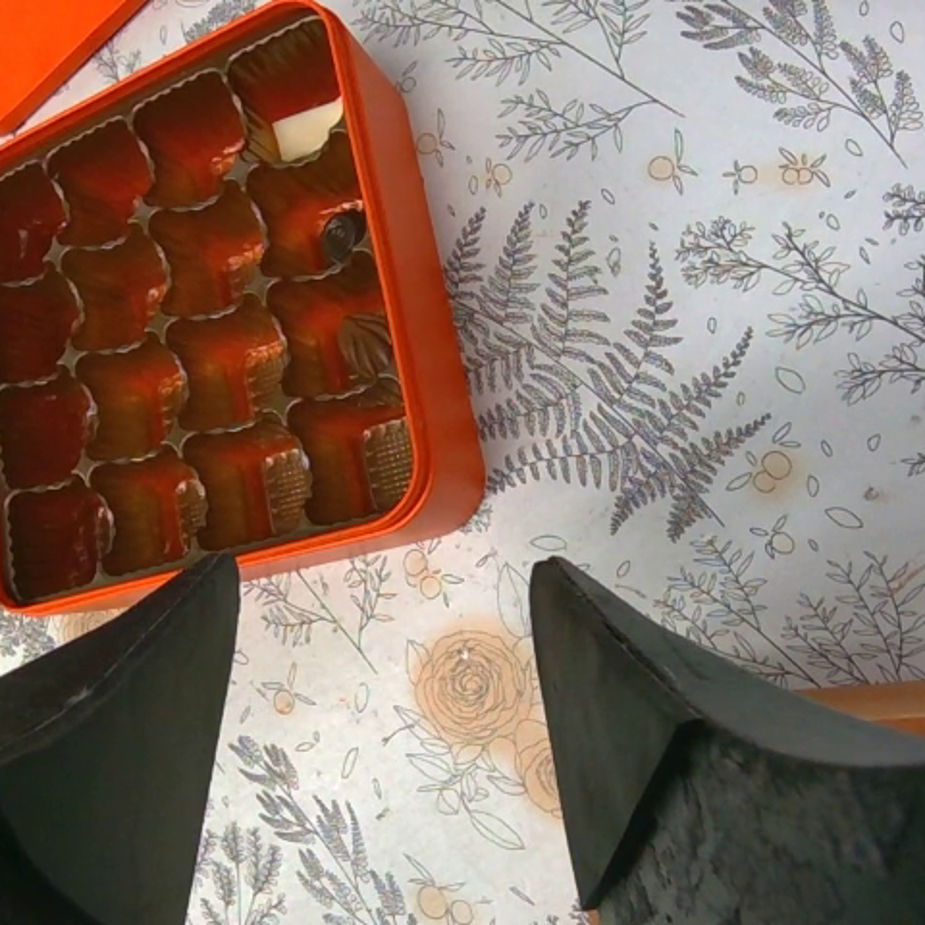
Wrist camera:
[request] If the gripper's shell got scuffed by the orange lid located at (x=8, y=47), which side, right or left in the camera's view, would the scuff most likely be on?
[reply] Left
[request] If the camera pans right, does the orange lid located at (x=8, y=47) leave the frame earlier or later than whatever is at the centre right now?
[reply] Earlier
